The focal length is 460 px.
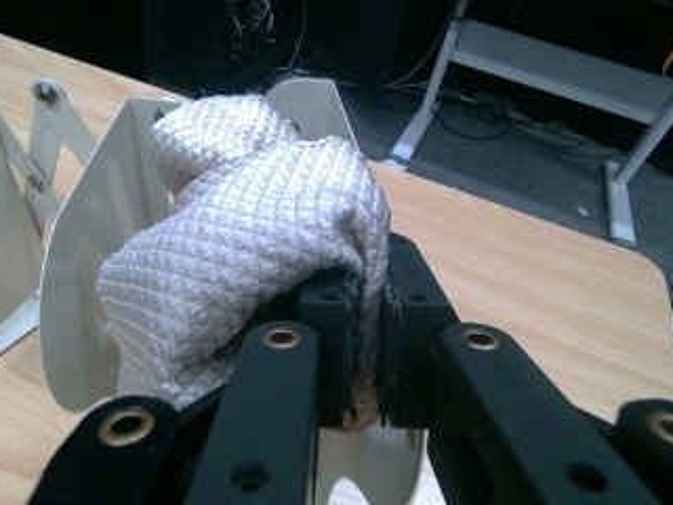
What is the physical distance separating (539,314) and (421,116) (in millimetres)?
1497

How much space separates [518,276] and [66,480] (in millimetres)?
358

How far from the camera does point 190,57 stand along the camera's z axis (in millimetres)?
1473

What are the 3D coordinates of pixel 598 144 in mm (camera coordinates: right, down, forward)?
(1023, -424, 1827)

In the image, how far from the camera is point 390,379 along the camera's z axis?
8.3 cm

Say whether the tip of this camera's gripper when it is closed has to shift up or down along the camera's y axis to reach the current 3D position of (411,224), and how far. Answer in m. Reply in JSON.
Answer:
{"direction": "up", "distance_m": 0.030}

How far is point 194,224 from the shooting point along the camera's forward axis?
0.086 metres

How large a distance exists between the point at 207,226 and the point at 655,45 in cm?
176.8

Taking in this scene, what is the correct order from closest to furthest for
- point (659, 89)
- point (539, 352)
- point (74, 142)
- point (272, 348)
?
point (272, 348) → point (74, 142) → point (539, 352) → point (659, 89)

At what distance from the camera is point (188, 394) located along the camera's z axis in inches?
3.36

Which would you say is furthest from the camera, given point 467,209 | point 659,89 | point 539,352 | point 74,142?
point 659,89

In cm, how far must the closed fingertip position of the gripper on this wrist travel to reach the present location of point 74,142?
15.6

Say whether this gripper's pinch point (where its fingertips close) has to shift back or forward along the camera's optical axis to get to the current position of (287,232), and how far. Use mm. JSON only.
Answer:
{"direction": "back", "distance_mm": 29}

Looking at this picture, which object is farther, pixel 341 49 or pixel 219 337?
pixel 341 49

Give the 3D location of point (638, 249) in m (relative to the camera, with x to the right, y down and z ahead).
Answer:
(0.929, -0.009, 1.443)

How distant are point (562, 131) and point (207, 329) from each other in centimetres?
208.0

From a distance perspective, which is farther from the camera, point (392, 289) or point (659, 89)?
point (659, 89)

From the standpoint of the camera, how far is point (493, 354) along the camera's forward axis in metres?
0.069

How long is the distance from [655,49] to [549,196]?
517 millimetres

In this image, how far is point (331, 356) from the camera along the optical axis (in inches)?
3.09

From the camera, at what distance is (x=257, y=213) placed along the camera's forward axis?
8.6 centimetres

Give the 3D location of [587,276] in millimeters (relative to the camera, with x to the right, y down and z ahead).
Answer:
(202, 20, 376)

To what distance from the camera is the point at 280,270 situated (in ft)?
0.275

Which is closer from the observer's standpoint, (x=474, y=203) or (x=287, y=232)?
(x=287, y=232)

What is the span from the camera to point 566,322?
33.8 centimetres

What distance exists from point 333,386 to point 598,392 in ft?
0.942

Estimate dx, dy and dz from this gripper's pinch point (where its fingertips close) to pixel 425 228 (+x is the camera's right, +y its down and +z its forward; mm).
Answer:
(70, -26, 271)
